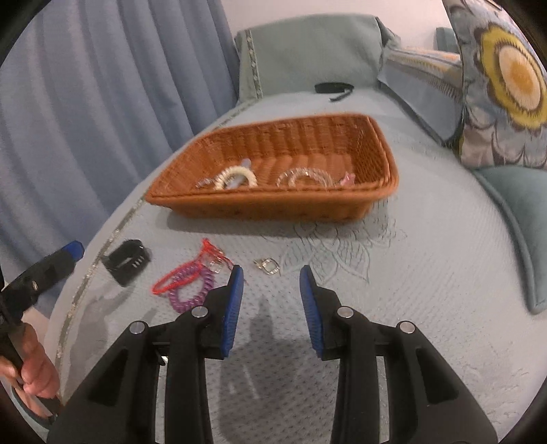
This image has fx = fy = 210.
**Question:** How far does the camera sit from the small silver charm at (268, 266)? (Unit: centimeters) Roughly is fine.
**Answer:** 19 cm

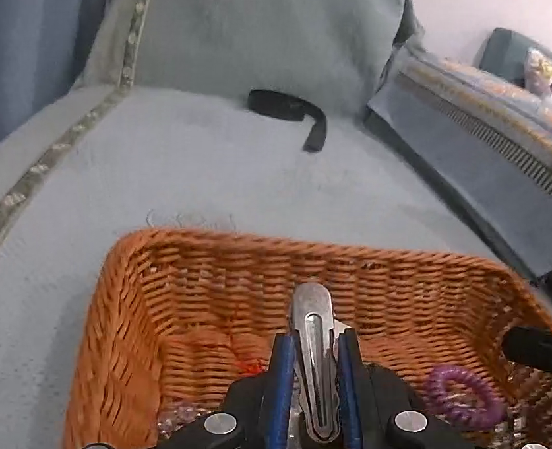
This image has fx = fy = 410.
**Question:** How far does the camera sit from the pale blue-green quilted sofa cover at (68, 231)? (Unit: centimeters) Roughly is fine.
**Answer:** 33 cm

